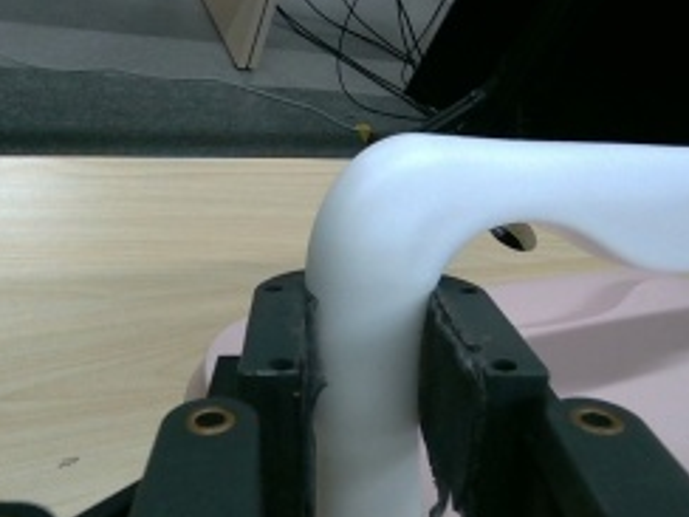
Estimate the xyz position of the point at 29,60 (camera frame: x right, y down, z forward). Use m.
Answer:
(-0.736, -0.462, 1.405)

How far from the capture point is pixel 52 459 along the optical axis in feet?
0.853

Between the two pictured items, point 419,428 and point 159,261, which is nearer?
point 419,428

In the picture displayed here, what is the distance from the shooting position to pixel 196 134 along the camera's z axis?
4.720 feet

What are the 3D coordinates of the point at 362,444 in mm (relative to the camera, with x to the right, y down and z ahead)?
(3, 32, 106)

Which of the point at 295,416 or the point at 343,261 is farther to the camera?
the point at 343,261

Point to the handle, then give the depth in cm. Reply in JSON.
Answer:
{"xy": [368, 365], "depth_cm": 10.1}

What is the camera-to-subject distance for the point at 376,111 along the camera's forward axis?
178.9 centimetres

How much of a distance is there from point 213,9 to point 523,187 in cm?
188.4

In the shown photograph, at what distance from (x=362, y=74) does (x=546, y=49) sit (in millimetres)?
692

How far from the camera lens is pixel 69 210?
357 mm

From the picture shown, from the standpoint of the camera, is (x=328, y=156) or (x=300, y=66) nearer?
(x=328, y=156)

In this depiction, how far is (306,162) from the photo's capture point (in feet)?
1.557

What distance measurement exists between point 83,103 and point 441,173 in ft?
4.760

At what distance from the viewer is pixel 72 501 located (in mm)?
251

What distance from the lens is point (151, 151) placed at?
1.347 m

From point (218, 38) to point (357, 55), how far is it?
44.5cm

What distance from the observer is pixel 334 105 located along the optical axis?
1738 mm
